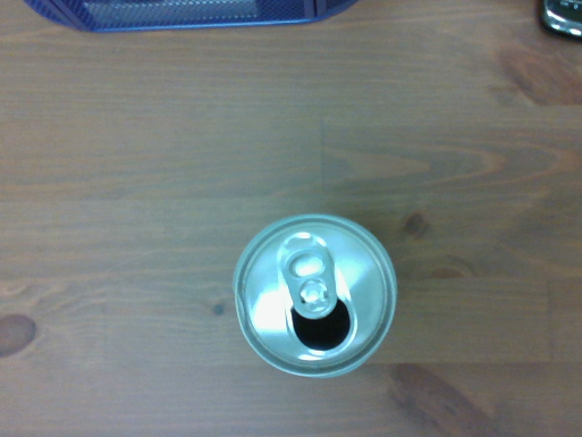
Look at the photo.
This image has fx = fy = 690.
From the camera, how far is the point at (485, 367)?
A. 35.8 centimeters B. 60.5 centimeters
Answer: A
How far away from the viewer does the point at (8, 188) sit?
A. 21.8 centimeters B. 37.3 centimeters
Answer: B
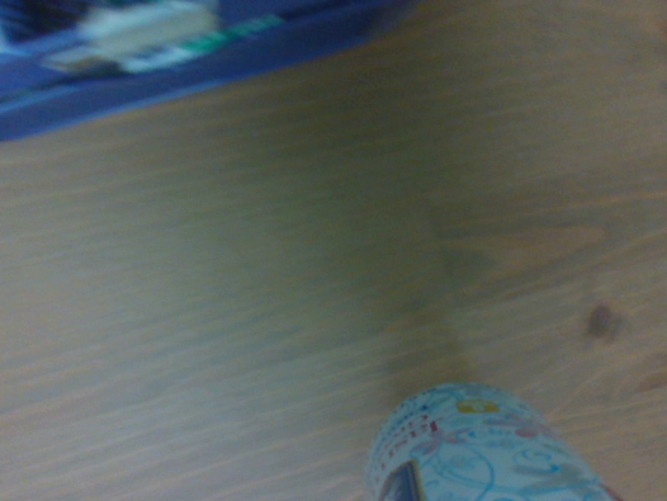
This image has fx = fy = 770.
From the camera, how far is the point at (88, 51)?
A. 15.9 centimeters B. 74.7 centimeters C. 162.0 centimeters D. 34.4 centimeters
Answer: A
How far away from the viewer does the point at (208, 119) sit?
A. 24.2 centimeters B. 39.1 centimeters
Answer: A
